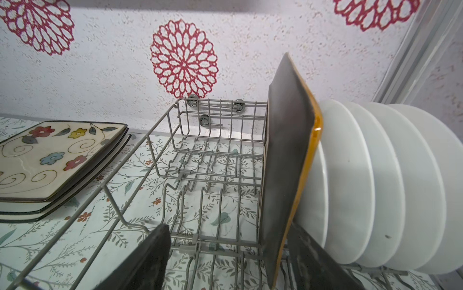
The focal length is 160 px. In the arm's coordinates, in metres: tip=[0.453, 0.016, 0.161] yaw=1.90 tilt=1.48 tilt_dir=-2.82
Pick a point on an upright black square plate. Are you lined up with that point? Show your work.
Upright black square plate: pixel (288, 150)
Going straight down, the gripper lands: below the picture
Gap right in the picture: about 0.035 m
Gap up in the picture: about 0.025 m
Picture right, in the arm's axes = (cos(yaw), sin(yaw)) = (cos(1.90), sin(1.90)) = (-0.323, 0.946)
Picture up, in the arm's axes = (-sin(yaw), cos(yaw)) = (-0.946, -0.323)
Move = gap right * picture right + gap up * picture up = 0.035 * (-0.323, 0.946) + 0.025 * (-0.946, -0.323) = (-0.035, 0.025) m
Goal = tip + move = (0.453, 0.016) + (-0.035, 0.025) = (0.418, 0.041) m
Distance to move = sqrt((-0.035)^2 + 0.025^2) = 0.043 m
Lined up (within 0.02 m)? 0.043 >= 0.02, so no
